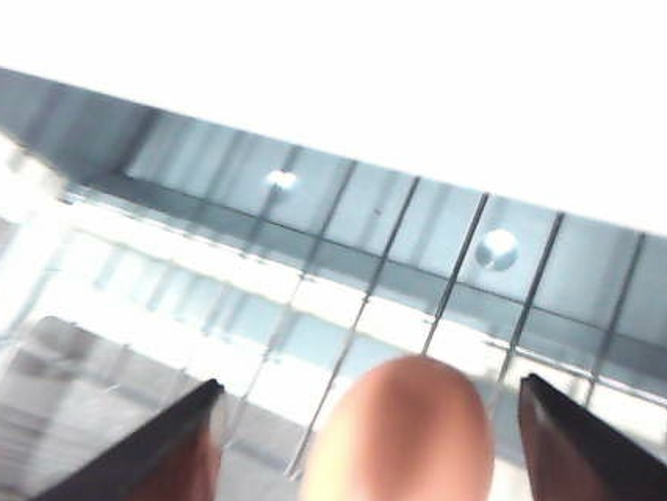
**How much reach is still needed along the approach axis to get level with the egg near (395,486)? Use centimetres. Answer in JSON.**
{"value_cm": 1.3}

